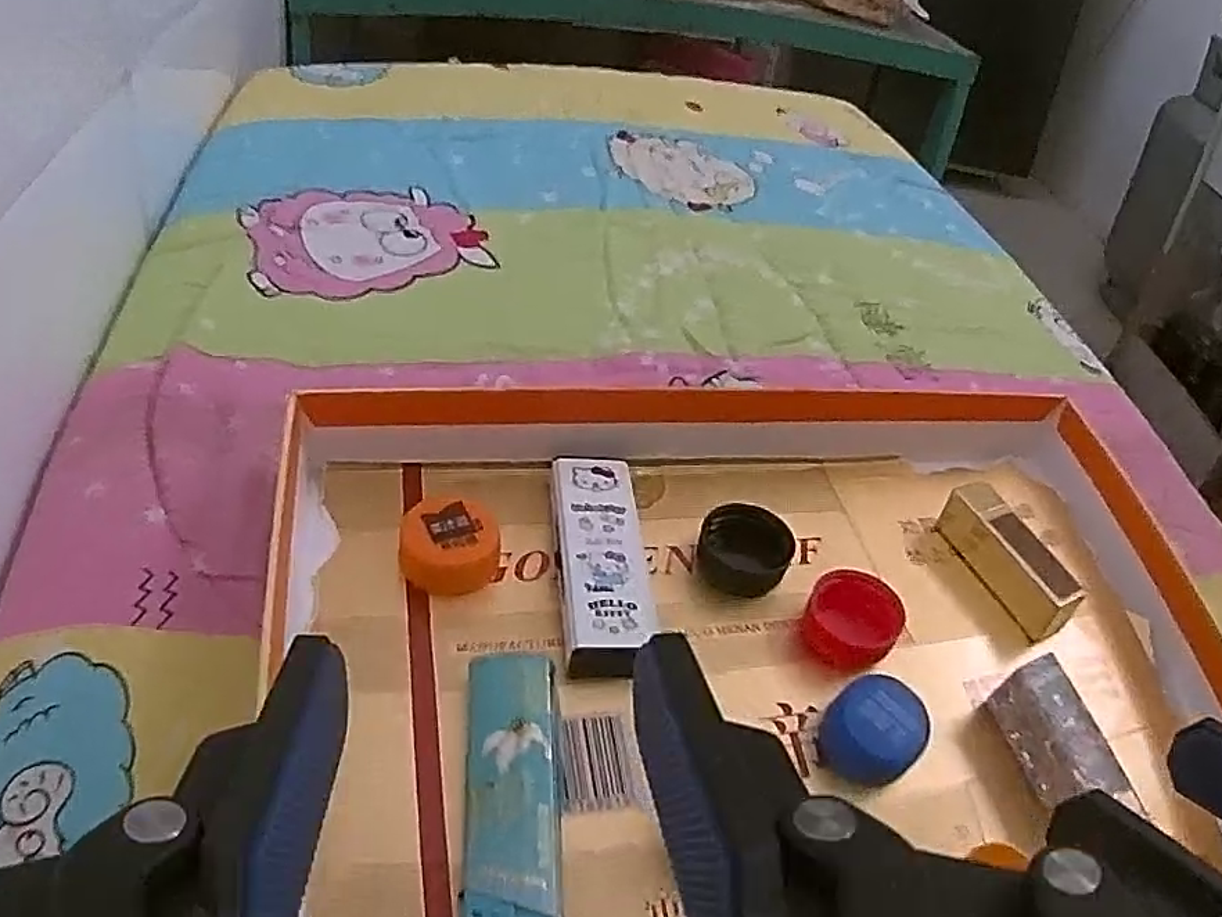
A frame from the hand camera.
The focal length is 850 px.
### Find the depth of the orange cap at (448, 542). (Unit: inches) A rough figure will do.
10 inches.

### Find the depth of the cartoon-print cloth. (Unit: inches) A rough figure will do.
16 inches.

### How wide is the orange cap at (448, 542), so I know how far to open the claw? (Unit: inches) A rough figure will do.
1 inch.

